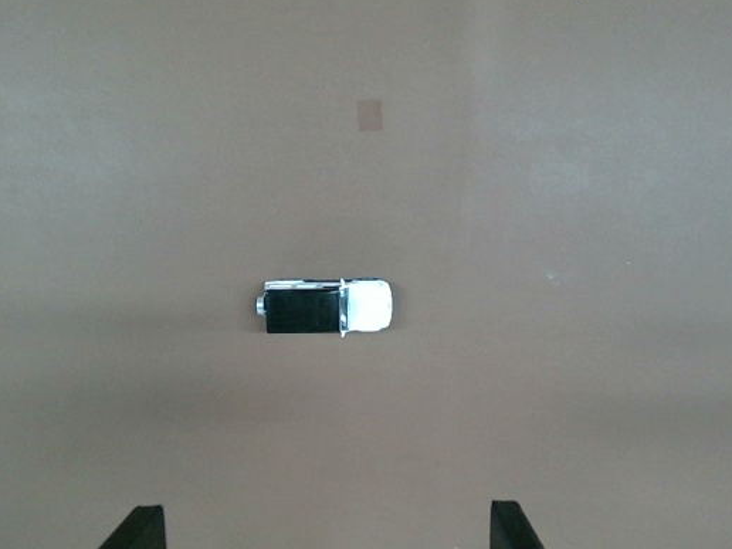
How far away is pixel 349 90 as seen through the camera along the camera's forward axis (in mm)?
546

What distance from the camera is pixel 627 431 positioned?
584 millimetres

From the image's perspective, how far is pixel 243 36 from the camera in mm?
539

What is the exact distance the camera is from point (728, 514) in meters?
0.595

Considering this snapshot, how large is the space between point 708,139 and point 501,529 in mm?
556

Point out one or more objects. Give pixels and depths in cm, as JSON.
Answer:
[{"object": "jeep toy", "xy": [326, 308], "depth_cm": 52.6}]

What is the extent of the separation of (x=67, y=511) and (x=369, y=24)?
60.2 centimetres

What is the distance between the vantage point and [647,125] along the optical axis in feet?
1.809

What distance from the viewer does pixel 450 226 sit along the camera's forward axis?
22.09 inches

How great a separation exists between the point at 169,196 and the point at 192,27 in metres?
0.162

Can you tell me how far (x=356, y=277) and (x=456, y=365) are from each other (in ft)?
0.459

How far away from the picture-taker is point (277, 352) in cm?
57.3

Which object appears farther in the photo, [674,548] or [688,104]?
[674,548]

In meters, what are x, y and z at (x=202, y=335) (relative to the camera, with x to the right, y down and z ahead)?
(-0.171, 0.064, 0.570)

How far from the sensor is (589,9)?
539 millimetres

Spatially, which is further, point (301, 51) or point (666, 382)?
point (666, 382)

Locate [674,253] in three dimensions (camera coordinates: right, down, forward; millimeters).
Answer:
(318, -22, 565)
